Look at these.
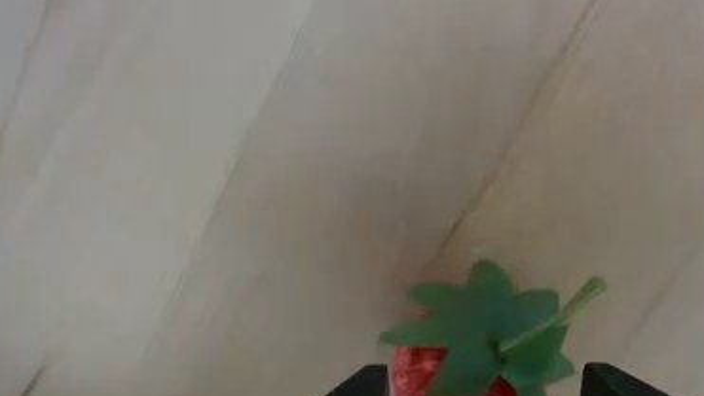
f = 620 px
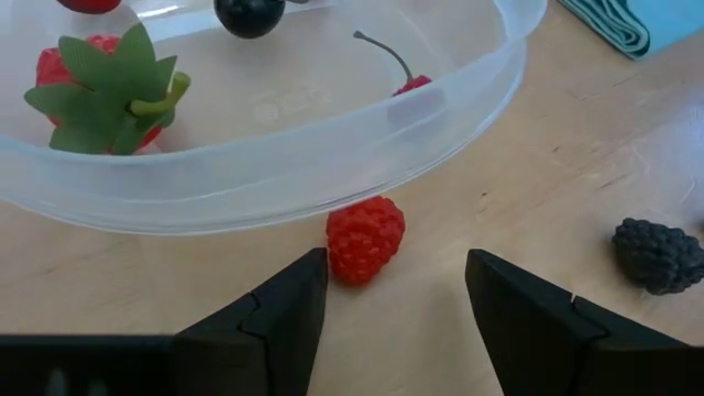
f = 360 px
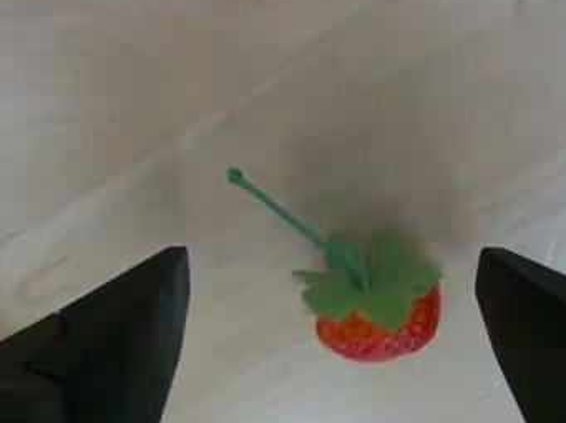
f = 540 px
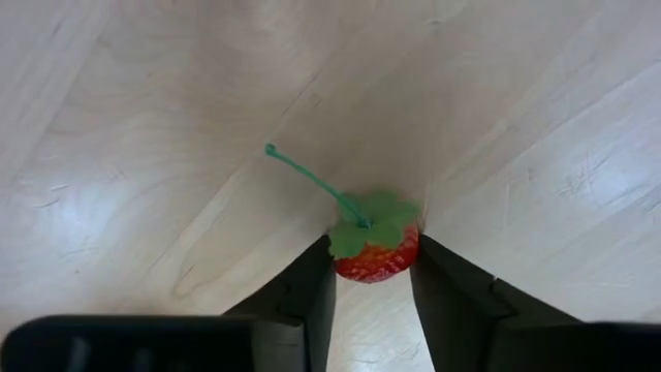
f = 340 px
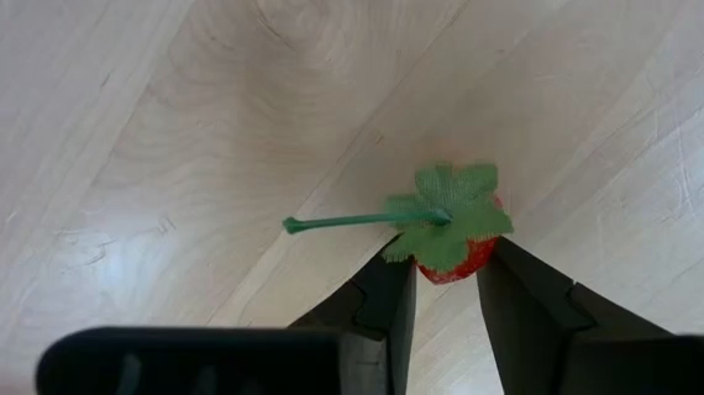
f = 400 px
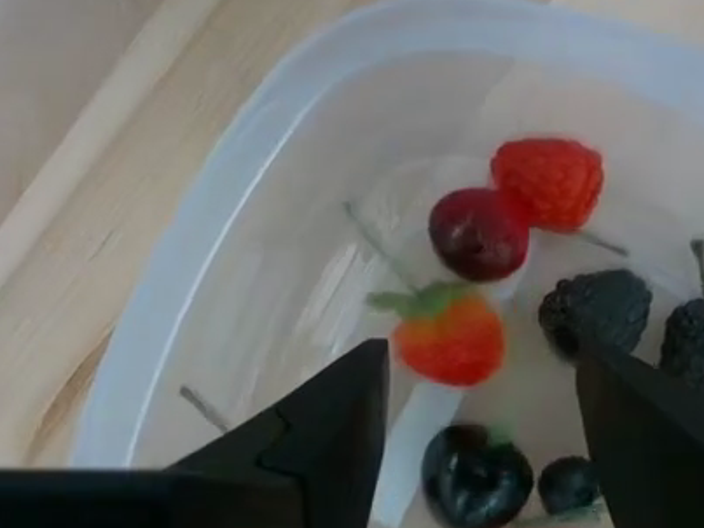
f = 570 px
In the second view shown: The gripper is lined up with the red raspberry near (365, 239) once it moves 0.7cm left and 1.1cm up.
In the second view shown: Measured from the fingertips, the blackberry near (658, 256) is 9.0cm away.
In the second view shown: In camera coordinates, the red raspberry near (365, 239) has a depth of 10.1cm.
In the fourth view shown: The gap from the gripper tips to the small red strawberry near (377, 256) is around 1.5cm.
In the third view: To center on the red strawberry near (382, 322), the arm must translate right.
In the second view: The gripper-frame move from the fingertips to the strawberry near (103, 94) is 7.5cm left, 5.0cm up and 0.1cm back.
